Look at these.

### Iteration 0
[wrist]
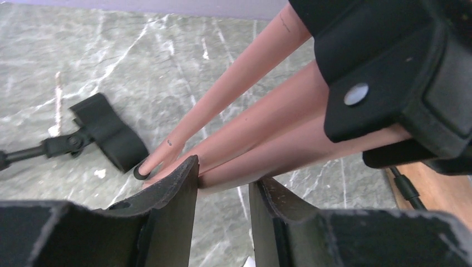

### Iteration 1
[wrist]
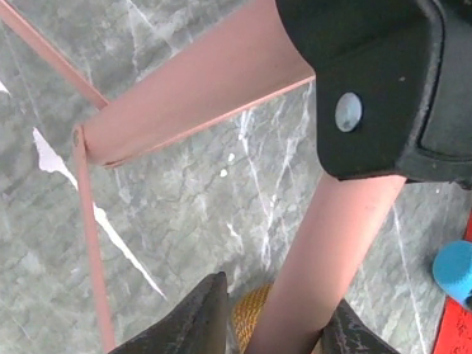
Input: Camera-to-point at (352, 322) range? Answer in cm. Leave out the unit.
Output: 10.4
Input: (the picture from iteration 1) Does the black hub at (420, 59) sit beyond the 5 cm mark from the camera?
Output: yes
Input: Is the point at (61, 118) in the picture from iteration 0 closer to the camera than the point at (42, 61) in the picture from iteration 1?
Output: no
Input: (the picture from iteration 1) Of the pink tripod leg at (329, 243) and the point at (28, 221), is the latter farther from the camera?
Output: yes
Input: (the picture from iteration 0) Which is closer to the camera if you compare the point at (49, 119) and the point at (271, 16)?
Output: point at (49, 119)
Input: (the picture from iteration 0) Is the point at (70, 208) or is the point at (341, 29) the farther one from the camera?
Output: point at (341, 29)
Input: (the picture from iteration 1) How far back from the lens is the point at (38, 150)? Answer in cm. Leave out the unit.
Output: 26.5
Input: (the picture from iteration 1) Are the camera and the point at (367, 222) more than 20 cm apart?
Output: no
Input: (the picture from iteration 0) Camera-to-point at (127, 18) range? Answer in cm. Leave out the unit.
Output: 39.7
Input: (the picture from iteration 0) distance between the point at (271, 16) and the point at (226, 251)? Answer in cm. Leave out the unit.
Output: 45.3
